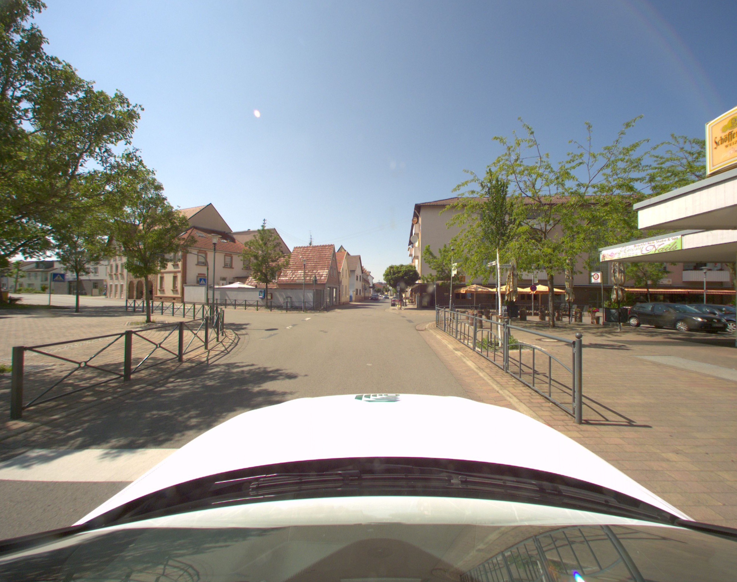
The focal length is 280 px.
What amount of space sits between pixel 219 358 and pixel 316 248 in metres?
28.5

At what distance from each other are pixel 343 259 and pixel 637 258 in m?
33.4

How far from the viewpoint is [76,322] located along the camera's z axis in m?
14.1

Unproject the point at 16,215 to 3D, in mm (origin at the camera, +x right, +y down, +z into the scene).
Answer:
(-6737, -1373, 5204)

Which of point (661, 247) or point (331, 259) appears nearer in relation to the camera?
point (661, 247)

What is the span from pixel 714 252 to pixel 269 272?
28.3 m

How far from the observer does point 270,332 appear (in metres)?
12.4

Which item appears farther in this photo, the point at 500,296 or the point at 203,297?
the point at 203,297

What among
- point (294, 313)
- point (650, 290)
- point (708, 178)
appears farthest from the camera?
point (650, 290)

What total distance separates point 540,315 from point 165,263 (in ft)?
69.9

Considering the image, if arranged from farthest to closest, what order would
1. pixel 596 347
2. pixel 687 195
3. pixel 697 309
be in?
1. pixel 697 309
2. pixel 596 347
3. pixel 687 195

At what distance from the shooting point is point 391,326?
13.8 m

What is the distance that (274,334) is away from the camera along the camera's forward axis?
11.7m

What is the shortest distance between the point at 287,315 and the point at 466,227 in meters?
13.6

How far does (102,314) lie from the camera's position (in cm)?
1917

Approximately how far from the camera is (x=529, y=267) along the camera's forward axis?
1714 cm

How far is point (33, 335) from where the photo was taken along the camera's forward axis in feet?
33.2

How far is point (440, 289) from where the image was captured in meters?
32.6

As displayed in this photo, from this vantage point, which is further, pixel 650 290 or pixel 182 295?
pixel 182 295

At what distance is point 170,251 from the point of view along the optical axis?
49.7 feet

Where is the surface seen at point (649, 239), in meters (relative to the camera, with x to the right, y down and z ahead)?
(8.08, -1.43, 8.07)

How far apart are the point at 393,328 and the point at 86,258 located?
23.7m

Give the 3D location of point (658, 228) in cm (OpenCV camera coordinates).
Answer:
(530, -112, 514)
